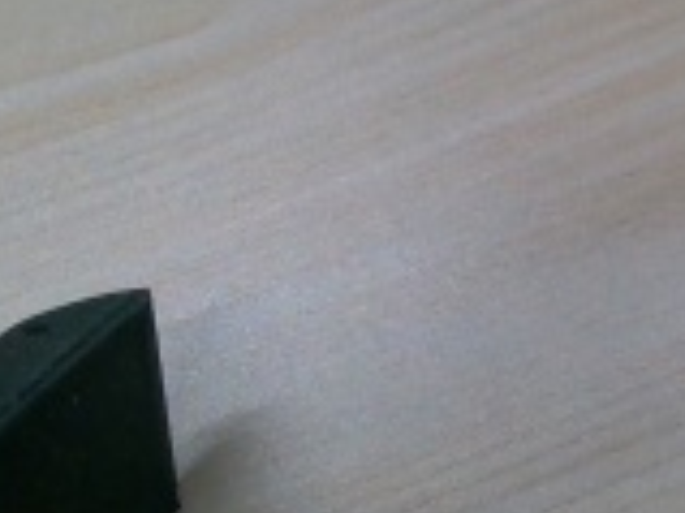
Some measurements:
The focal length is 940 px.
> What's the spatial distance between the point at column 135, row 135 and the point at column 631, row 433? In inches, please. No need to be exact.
3
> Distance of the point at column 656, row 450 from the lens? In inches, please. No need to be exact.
4
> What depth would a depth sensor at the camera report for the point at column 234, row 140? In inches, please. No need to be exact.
5
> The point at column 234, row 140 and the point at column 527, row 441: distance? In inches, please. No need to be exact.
2
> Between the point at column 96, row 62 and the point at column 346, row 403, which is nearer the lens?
point at column 346, row 403
